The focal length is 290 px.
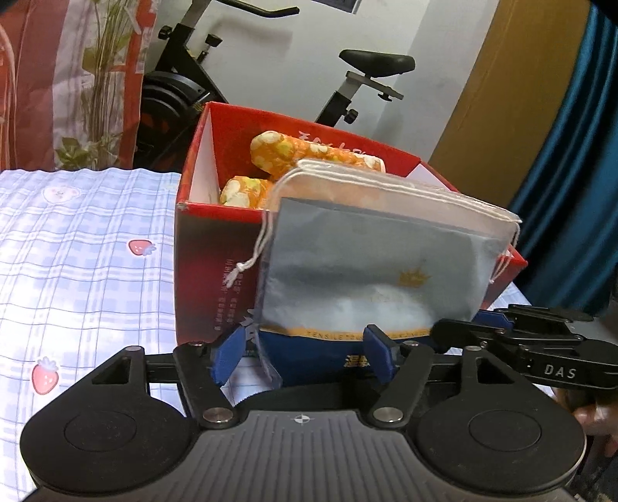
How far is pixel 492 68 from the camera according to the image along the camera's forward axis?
0.47 metres

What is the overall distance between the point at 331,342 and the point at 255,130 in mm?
258

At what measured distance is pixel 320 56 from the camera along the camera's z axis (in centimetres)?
97.0

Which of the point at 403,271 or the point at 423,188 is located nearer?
the point at 423,188

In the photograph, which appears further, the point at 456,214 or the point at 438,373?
the point at 456,214

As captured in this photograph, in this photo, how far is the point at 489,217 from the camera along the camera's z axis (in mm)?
143

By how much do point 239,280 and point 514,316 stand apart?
0.22m

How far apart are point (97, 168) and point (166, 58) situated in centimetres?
44.6

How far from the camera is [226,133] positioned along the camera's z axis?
0.30 metres

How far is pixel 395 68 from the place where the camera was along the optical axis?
0.70 metres

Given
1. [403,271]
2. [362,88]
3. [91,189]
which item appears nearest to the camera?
[403,271]

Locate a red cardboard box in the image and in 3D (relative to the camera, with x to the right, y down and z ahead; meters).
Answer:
(216, 270), at (-0.045, 0.005, 0.146)

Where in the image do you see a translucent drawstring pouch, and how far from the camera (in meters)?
(371, 263), 0.141 meters

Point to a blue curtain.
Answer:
(572, 155)

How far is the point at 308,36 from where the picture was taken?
0.91 metres

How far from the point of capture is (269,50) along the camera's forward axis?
3.091 ft

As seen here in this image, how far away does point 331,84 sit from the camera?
105.2 cm

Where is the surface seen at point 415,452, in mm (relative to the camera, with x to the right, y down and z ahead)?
(23, 40, 47)

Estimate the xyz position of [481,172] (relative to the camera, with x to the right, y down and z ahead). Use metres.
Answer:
(0.496, -0.249, 0.668)

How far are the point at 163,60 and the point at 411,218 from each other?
1005mm
